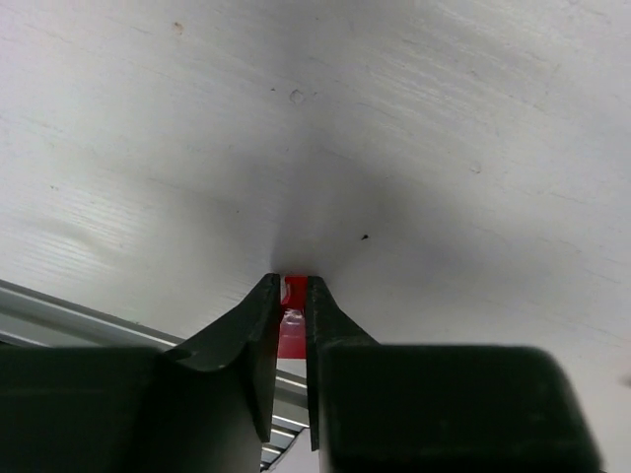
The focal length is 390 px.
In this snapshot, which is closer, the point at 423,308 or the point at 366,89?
the point at 366,89

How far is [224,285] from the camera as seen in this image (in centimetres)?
15.7

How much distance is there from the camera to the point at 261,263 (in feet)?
0.48

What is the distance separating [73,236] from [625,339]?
0.713 feet

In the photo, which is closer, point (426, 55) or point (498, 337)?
point (426, 55)

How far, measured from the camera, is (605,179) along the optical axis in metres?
0.11

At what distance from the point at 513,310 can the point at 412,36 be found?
10.6 centimetres

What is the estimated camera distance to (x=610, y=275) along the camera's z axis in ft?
0.42

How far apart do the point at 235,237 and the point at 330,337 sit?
0.07 m

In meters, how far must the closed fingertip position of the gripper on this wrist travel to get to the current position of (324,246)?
0.02

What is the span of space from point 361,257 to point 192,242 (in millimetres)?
63

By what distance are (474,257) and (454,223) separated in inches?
0.67

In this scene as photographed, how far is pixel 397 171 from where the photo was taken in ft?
0.38

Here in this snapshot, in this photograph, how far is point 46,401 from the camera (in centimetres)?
3.2

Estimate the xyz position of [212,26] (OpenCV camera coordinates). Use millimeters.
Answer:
(-24, -54, 96)

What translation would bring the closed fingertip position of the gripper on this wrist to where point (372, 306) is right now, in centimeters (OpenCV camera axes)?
(3.1, 1.0, 0.4)

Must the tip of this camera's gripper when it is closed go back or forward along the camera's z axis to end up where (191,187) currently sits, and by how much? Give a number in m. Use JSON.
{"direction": "back", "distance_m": 0.021}

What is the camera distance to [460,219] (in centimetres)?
12.2

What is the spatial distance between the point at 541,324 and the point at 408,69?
11.1 cm

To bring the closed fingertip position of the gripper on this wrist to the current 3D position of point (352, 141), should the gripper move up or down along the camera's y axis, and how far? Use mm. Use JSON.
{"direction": "up", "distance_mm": 45}

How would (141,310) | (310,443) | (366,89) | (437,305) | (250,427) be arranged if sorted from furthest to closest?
(310,443), (141,310), (437,305), (366,89), (250,427)

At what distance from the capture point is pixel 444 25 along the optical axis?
0.09 meters

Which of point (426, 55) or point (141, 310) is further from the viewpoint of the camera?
point (141, 310)

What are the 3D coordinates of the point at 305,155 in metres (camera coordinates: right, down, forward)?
(-0.001, -0.025, 0.116)

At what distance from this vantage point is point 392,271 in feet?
0.46

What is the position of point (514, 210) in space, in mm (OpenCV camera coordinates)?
(63, -9, 118)

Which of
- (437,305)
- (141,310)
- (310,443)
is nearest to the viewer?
(437,305)
